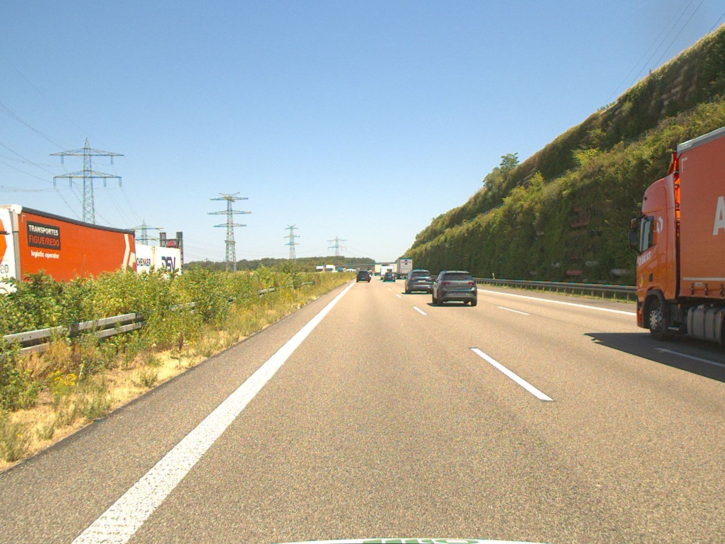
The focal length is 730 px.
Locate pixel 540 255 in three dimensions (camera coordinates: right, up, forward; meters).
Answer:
(16.56, 1.42, 67.77)

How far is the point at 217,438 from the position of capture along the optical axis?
677 centimetres

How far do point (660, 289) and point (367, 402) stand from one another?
34.1ft

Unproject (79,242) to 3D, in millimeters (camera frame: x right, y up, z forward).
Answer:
(-12095, 1184, 31629)

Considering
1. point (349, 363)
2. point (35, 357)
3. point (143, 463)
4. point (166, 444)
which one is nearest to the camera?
point (143, 463)

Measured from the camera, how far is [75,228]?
103 feet

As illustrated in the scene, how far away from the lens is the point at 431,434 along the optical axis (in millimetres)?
6891

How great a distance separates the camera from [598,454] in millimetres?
6096

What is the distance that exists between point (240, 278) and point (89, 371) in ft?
49.8

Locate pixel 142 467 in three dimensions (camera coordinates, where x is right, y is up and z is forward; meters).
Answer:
(-1.71, -1.45, 5.77)

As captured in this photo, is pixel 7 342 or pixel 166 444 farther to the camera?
pixel 7 342

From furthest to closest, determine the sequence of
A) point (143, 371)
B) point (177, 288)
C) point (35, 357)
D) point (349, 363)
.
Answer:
point (177, 288), point (349, 363), point (143, 371), point (35, 357)

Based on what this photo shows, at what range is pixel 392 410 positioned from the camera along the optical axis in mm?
8196

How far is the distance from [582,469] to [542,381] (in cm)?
456

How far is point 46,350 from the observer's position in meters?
9.46

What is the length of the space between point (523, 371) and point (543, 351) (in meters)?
2.94

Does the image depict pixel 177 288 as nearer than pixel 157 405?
No

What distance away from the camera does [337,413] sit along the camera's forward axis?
7.91 m

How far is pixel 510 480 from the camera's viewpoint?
215 inches

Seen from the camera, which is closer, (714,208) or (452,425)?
(452,425)

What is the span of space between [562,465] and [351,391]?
3973mm

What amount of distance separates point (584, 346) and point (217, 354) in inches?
288

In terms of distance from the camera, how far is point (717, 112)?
36.5 meters
